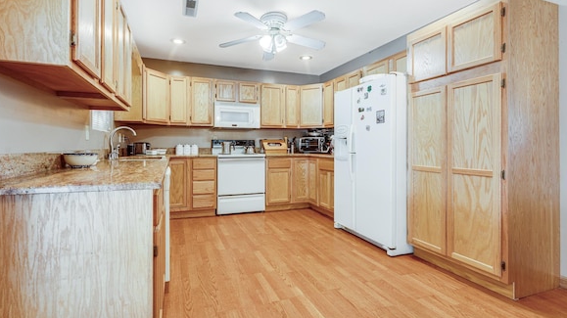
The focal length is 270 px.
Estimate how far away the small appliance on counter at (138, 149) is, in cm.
388.3
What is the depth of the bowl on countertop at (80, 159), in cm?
170.2
